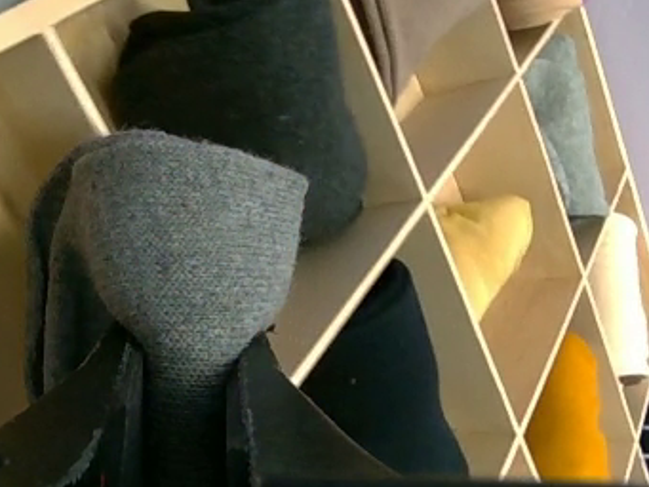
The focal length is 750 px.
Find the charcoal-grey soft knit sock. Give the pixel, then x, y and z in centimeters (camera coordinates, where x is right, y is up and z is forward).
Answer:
[174, 233], at (-2.4, 0.2, 11.5)

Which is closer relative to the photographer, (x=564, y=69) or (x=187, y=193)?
(x=187, y=193)

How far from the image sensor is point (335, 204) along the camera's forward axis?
0.23 m

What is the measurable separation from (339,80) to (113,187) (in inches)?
3.98

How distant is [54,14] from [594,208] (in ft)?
1.04

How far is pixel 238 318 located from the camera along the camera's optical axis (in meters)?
0.12

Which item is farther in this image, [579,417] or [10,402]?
[579,417]

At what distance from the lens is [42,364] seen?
0.14 metres

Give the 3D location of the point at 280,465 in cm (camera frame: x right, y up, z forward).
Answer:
(-0.4, -2.2, 7.5)

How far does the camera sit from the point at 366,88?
24.6 cm

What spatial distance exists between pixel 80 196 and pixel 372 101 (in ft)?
0.47

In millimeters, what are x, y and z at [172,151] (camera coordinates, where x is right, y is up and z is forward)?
(-24, 15, 117)

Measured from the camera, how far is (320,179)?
0.713 feet

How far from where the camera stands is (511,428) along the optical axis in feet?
0.97

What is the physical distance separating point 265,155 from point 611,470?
11.75 inches

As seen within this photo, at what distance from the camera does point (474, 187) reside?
36.4cm

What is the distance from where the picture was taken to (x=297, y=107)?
19.3 centimetres

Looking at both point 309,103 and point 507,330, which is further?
point 507,330
